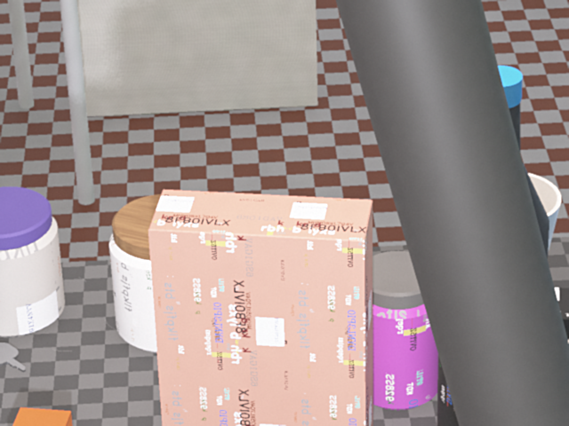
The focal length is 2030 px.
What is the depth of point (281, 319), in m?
1.410
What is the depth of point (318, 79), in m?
3.903
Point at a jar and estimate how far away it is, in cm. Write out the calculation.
Position in the image: (401, 336)
Edge pixels: (405, 251), (405, 409)
Apparent size = 409 − 251 = 158 px
Real size ≈ 12.0 cm
Depth = focal length × real size ÷ apparent size = 2030 × 12.0 ÷ 158 = 154.2 cm
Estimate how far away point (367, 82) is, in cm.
103.1
